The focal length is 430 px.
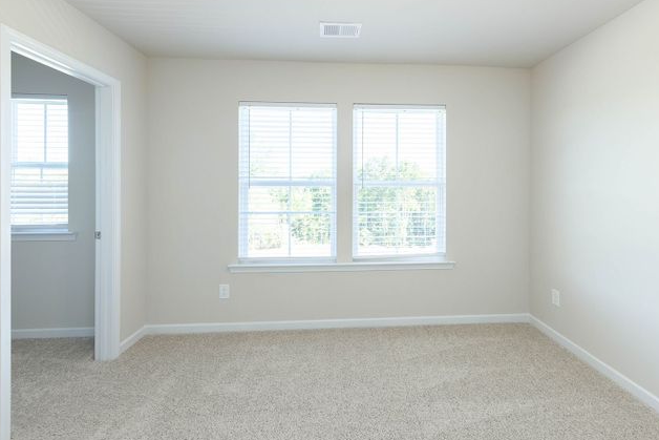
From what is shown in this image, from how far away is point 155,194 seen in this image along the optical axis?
12.9ft

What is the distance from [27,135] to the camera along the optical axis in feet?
12.5

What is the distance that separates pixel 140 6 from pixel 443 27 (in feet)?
6.68

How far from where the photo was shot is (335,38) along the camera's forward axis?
10.4 ft

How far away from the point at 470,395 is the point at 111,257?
9.03 feet

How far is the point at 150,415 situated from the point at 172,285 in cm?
151

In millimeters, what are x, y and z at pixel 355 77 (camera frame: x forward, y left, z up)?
(3872, -247, 1336)

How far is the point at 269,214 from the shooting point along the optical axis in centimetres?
401

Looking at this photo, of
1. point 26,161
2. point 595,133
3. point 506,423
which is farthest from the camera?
point 26,161

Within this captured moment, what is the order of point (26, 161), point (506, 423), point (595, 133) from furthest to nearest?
point (26, 161), point (595, 133), point (506, 423)

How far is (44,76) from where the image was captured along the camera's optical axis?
377 centimetres

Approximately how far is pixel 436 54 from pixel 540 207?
170 cm

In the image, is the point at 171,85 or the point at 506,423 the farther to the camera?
the point at 171,85

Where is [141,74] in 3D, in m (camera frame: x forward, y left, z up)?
(3.73, 1.63, 1.28)

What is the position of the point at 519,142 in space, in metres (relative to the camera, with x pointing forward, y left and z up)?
(3.97, -1.85, 0.76)

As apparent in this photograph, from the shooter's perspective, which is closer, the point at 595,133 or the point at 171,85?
the point at 595,133

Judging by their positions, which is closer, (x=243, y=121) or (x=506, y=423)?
(x=506, y=423)

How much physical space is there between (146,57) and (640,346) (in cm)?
439

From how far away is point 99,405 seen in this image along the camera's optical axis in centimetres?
276

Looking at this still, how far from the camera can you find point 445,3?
8.29ft

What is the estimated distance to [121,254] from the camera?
3.48 m

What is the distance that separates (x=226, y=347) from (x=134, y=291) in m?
0.92

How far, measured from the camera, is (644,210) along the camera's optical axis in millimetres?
2539
